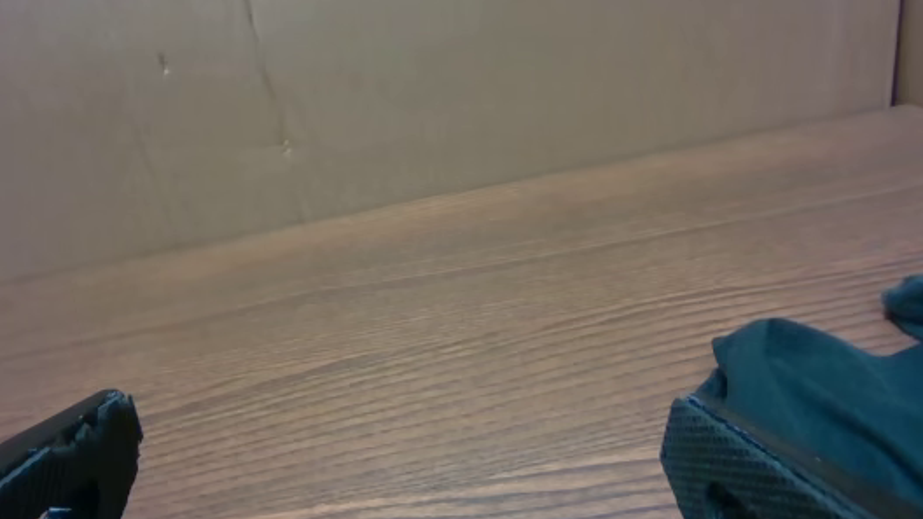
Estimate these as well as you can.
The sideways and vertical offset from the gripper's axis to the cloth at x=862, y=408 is 21.1 cm right and 11.7 cm down.
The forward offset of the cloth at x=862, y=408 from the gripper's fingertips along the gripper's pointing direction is 12.8 cm.
